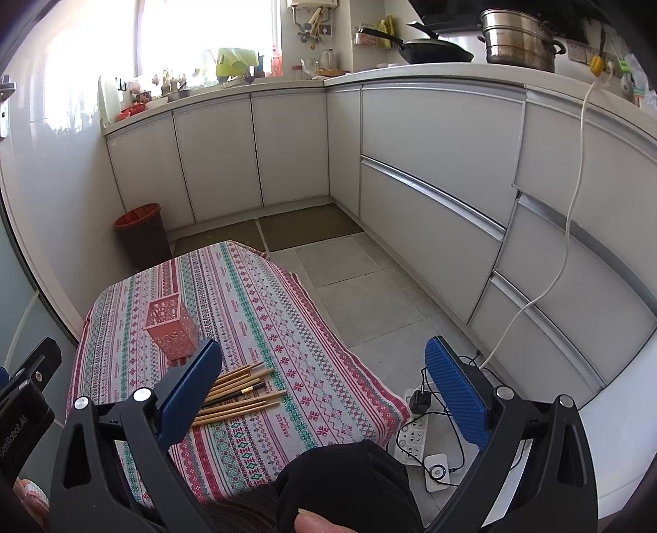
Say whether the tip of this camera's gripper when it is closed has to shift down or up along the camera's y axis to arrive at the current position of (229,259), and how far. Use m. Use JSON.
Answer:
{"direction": "up", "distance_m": 0.069}

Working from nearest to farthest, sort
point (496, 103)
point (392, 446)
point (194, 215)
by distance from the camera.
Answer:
point (496, 103), point (392, 446), point (194, 215)

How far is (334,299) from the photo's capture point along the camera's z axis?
2.981 feet

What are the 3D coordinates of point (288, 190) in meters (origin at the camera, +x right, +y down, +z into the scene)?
(-0.210, -0.462, 1.401)

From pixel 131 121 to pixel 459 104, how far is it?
1374 mm

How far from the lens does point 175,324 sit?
0.364 metres

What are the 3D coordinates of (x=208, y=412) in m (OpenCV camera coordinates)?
(-0.186, 0.228, 0.328)

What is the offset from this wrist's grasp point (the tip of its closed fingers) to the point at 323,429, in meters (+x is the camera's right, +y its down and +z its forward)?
(-0.002, 0.194, 0.187)

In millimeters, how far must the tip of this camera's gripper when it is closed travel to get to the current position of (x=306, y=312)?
384

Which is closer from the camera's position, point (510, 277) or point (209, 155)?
point (510, 277)

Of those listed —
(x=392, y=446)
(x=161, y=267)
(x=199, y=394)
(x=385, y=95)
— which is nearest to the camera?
(x=199, y=394)

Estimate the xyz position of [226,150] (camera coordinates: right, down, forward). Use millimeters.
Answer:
(-502, -622, 1129)

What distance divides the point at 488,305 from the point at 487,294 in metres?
0.030

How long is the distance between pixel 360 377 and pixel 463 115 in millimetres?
627

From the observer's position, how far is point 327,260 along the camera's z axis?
110.3cm

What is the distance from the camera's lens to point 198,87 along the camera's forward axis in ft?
4.119

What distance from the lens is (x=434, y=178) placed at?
65.1 cm

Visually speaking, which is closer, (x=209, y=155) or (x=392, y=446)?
(x=392, y=446)

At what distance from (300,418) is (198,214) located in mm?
1276

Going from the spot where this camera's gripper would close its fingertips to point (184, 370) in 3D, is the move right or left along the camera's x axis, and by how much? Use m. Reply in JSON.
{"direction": "left", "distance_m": 0.053}

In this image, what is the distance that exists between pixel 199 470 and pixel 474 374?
388mm

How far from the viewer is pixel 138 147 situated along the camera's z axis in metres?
0.911

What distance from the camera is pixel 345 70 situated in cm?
118.9

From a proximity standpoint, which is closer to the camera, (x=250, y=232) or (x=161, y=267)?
(x=161, y=267)

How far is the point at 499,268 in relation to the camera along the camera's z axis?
0.508 meters

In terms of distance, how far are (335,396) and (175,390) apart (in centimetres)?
33.5

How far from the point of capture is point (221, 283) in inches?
23.18
